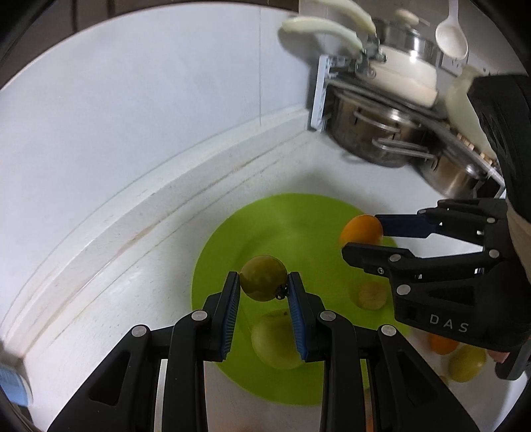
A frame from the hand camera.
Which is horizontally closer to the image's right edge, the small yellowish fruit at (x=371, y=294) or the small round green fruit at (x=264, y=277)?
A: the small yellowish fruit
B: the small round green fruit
A
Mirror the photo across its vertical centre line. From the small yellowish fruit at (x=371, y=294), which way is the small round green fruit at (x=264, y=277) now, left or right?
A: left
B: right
B
